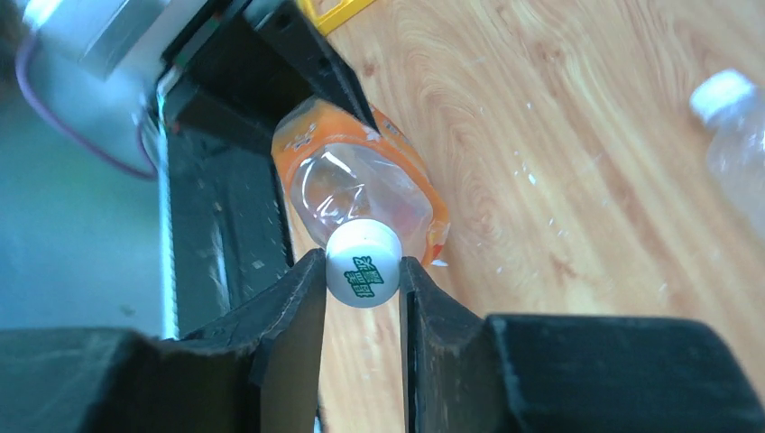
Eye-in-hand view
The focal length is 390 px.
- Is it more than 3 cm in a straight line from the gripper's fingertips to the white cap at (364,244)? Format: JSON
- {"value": false}
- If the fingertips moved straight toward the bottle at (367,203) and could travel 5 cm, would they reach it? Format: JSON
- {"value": true}
